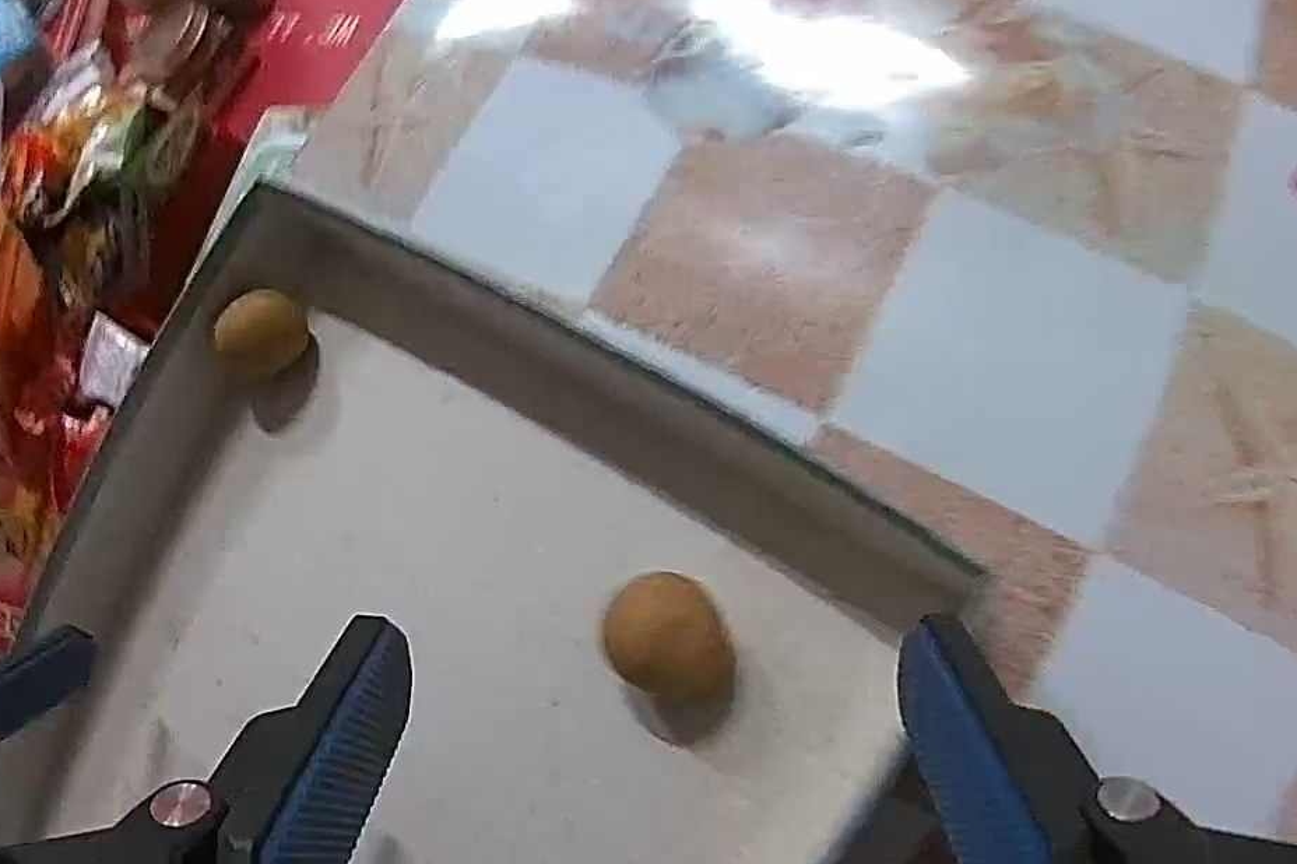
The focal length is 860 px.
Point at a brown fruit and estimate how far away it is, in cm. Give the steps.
Position in the image: (668, 645)
Edges: (640, 577), (687, 699)
Size in the image = sqrt((687 - 640)^2 + (699 - 577)^2) = 131 px
Actual size: about 2.6 cm
Distance = focal length * actual size / size in the image = 860 * 2.6 / 131 = 17.1 cm
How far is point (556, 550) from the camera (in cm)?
19.2
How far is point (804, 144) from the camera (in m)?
0.204
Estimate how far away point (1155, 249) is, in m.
0.170
